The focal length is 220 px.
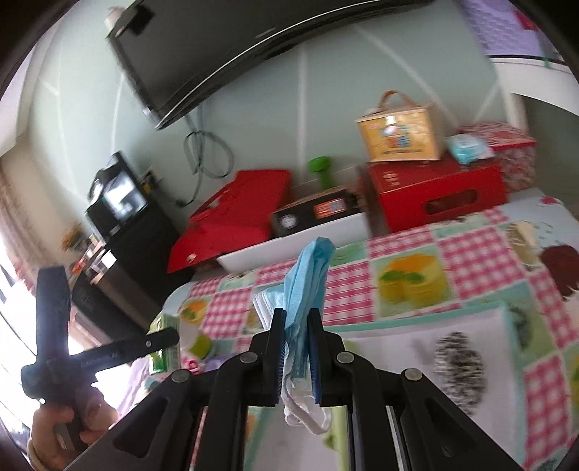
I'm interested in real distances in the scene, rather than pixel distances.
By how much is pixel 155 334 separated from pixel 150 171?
920 mm

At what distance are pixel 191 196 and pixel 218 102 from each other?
1.342ft

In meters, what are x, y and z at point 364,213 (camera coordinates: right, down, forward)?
(0.143, -0.084, 0.427)

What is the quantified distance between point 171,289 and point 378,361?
31.57 inches

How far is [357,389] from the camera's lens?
60 mm

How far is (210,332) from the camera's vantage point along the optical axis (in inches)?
16.49

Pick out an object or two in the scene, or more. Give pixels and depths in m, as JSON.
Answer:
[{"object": "bunched face mask", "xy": [307, 275], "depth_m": 0.121}, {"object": "tissue pack", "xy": [170, 358], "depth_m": 0.171}]

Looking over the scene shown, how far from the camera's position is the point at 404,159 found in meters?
0.473

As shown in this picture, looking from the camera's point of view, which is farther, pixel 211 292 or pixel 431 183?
pixel 211 292

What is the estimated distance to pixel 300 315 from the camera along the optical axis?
111 mm

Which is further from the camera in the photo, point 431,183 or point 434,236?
point 431,183

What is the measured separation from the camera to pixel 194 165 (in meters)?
0.743

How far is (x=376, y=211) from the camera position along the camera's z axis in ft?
1.723

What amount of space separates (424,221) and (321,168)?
0.340 metres

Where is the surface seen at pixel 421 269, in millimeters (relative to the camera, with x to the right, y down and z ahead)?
(192, 21, 295)

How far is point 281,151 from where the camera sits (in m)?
0.665

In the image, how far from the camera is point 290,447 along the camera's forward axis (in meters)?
0.186

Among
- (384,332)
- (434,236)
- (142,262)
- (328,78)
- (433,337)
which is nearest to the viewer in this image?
(433,337)
